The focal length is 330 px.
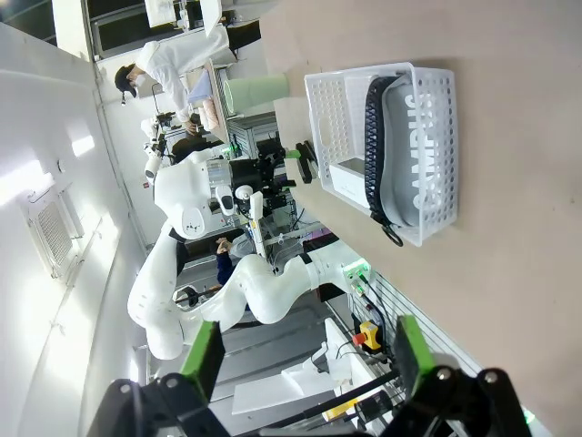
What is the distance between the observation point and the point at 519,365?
330 mm

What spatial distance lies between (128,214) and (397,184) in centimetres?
579.2

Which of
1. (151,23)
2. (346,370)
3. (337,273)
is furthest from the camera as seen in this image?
(151,23)

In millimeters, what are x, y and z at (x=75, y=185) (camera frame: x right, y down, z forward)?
(-2474, -455, 3168)

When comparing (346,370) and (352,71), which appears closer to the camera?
(352,71)

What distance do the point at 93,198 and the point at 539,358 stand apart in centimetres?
449.1

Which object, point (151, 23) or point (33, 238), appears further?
point (151, 23)

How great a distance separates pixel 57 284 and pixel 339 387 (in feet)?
8.010

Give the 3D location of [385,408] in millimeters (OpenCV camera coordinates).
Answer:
(280, 548, 851)

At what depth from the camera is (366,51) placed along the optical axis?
462mm

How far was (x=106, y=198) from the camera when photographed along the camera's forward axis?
4298 millimetres

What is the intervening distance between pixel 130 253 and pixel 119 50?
11.360 ft

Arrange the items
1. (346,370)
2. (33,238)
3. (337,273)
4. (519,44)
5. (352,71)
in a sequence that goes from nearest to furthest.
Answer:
(519,44), (352,71), (337,273), (346,370), (33,238)

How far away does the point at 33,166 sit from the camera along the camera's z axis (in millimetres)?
2204

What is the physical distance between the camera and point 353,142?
599 mm

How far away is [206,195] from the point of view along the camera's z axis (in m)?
0.716

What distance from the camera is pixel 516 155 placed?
0.915 feet

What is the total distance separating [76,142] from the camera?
11.227ft

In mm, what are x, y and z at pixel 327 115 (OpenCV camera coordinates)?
(66, -200, 572)

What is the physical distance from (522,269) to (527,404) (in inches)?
8.04

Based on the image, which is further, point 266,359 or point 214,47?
point 266,359

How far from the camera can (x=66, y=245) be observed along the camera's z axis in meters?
2.598

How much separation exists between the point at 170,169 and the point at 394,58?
511 mm
